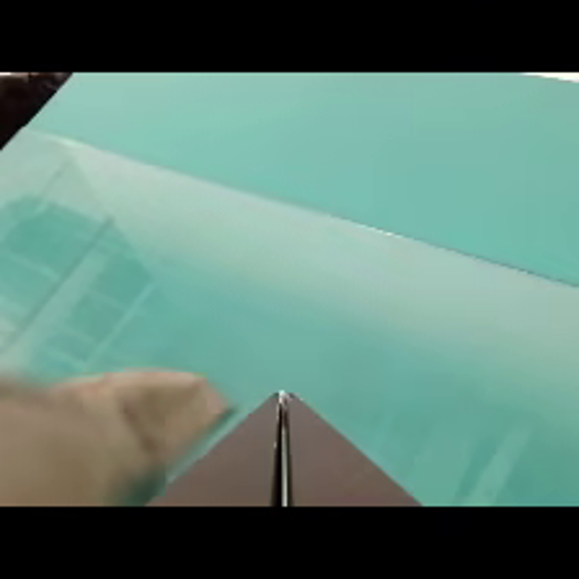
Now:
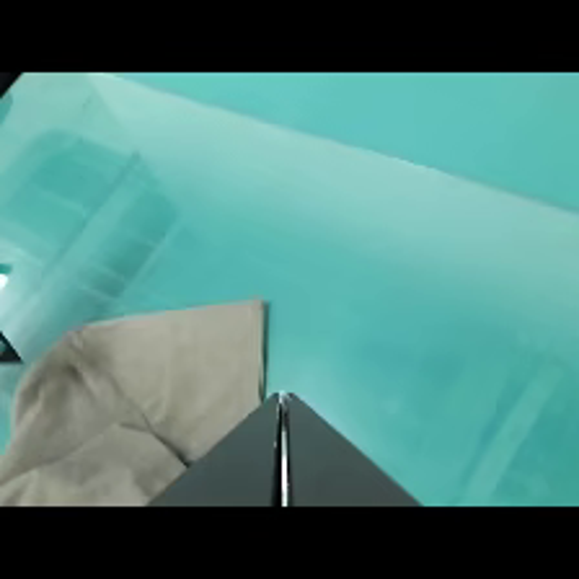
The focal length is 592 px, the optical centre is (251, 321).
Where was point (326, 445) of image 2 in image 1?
on the gripper
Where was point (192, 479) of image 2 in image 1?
on the gripper
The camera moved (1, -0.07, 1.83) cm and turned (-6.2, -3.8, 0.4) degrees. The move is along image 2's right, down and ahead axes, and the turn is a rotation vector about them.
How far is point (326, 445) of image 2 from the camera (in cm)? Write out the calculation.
Match in image 1: it moves with the camera, so can't triangulate
Estimated depth: about 12.9 cm
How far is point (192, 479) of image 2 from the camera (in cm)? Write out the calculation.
Match in image 1: it moves with the camera, so can't triangulate
Estimated depth: about 11.2 cm
